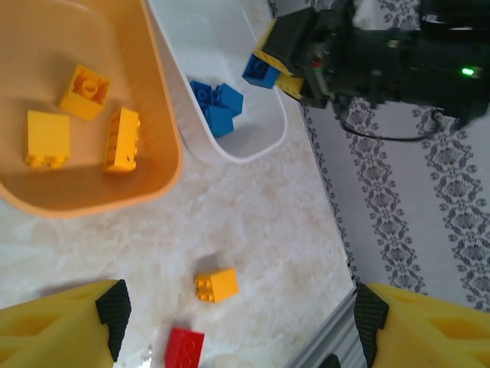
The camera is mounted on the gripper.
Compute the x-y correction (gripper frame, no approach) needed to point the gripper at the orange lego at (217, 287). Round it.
You'd move 3 cm left and 19 cm down.

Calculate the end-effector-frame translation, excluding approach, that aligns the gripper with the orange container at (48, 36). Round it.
That's 20 cm left and 8 cm up.

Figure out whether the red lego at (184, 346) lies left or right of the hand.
It's left for the red lego at (184, 346).

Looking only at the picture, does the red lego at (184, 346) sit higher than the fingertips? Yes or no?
No.

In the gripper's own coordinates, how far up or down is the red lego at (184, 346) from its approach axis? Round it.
It's 22 cm down.

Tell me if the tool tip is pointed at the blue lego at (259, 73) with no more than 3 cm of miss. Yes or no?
no

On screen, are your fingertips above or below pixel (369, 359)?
In the image, the fingertips are above pixel (369, 359).

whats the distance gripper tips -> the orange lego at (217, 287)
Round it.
Something like 27 cm.

